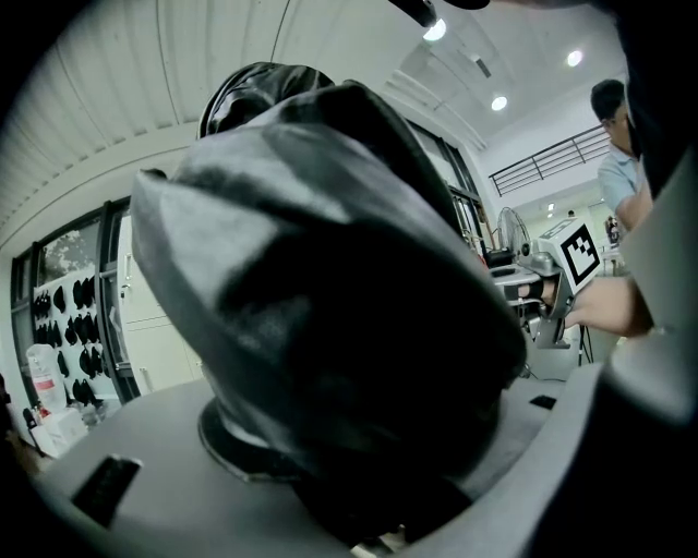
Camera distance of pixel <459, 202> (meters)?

3.04 m

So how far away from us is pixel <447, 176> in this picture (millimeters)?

3227 mm

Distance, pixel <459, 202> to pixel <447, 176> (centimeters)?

80 cm

